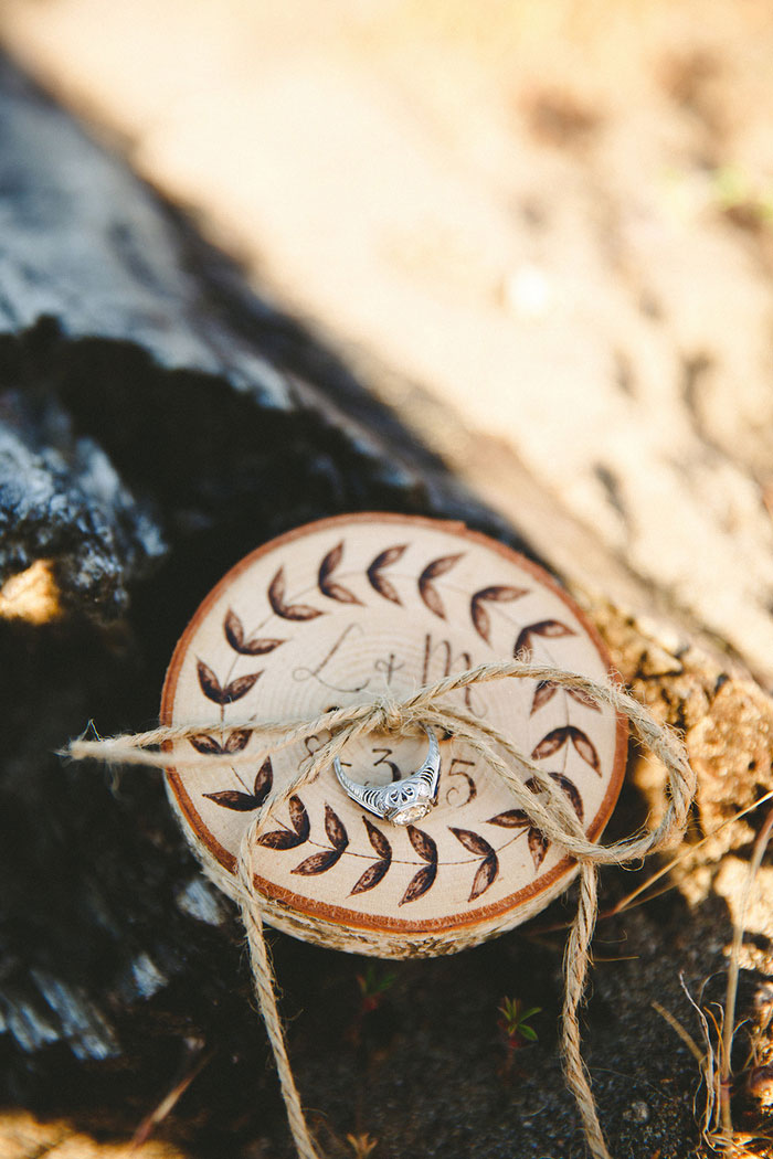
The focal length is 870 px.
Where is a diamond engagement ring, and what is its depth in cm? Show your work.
Pixel: (400, 791)
Edges: (352, 800), (440, 777)
Apparent span = √((440 - 352)² + (800 - 777)²) = 91 px
Real span ≈ 1.7 cm
Distance from the camera = focal length × real span / apparent span = 870 × 1.7 / 91 = 16.3 cm
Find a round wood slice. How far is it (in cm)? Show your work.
Pixel: (356, 655)
Edges: (297, 530), (485, 936)
Apparent span = √((485 - 297)² + (936 - 530)²) = 447 px
Real span ≈ 9.0 cm
Distance from the camera = focal length × real span / apparent span = 870 × 9.0 / 447 = 17.5 cm
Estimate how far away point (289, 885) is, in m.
0.158
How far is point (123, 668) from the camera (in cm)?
19.7
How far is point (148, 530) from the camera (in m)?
0.208
